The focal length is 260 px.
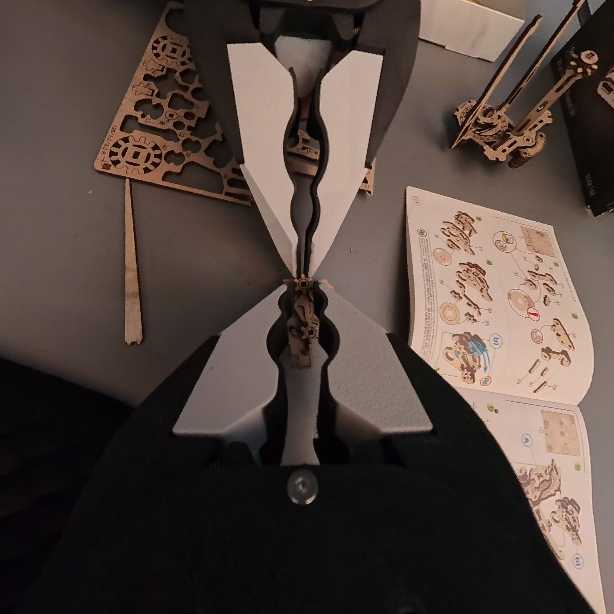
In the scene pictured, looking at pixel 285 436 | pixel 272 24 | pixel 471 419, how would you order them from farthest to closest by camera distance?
pixel 285 436
pixel 272 24
pixel 471 419

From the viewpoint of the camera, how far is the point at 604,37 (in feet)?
0.79

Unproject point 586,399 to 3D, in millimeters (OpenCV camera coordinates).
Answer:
(208, 69, 192)

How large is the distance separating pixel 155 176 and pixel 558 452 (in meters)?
0.32

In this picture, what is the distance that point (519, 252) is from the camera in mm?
207

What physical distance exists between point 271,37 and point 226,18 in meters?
0.02

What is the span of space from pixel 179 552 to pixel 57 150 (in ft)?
0.75

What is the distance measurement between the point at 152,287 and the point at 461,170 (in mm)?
260

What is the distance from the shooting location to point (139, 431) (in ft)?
0.21

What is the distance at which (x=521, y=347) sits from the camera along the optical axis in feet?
0.57

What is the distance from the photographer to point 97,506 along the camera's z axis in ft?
0.17

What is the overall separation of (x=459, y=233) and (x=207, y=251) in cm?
18.8

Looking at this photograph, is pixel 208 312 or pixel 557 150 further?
pixel 557 150

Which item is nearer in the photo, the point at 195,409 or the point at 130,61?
the point at 195,409

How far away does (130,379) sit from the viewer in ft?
0.46

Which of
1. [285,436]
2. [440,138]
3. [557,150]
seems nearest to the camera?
[285,436]

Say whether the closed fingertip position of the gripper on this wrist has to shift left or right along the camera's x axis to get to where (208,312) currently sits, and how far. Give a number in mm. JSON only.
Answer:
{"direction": "left", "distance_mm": 58}

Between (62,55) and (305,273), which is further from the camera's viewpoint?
(62,55)

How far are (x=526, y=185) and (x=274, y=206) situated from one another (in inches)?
9.84

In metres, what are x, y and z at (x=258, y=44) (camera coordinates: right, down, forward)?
(-0.019, -0.103, 0.101)

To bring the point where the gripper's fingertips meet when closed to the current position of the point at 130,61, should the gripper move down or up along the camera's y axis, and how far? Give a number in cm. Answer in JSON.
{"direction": "up", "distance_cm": 16.4}

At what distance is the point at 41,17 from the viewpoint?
18.1cm

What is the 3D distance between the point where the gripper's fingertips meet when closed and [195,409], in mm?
98

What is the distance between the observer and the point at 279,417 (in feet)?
0.26

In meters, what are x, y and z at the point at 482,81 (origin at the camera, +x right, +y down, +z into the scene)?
(0.177, -0.227, 0.259)

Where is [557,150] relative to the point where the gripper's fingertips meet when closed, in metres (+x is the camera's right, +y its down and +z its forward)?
(0.250, -0.142, 0.102)

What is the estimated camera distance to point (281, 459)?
0.474ft
